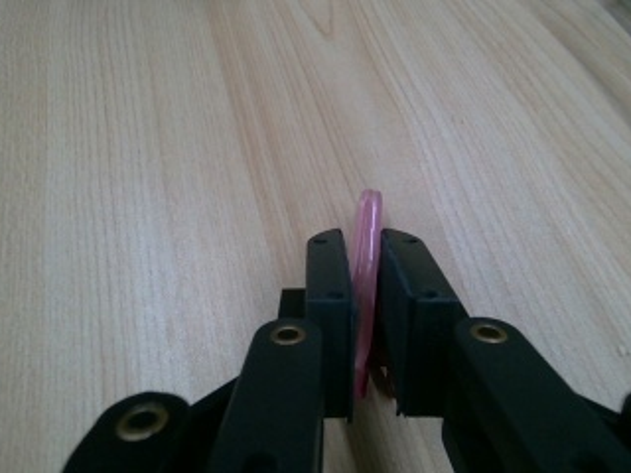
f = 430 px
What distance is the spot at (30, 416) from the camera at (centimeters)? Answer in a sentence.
From the lens, the spot at (30, 416) is about 10.3 cm away.

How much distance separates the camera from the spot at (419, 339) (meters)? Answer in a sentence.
The spot at (419, 339) is at a depth of 0.073 m.

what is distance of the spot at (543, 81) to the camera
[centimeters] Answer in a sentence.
The spot at (543, 81) appears at a camera distance of 15.0 cm.

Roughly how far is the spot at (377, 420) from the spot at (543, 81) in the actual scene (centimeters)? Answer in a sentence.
Measured in 3D, the distance from the spot at (377, 420) to the spot at (543, 81) is 12.9 cm.

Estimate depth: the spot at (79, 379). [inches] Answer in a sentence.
Looking through the camera, the spot at (79, 379) is about 4.2 in away.

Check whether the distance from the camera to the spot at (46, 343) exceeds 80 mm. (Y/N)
Y

